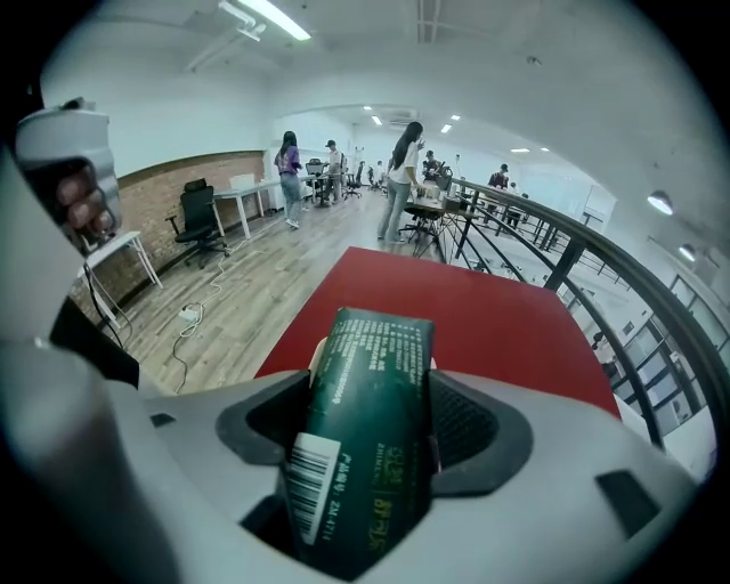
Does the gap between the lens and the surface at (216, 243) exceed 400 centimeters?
no
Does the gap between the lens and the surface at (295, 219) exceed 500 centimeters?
no
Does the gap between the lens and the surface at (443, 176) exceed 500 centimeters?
no
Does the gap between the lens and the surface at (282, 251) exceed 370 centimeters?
no
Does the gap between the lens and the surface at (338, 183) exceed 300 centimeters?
yes
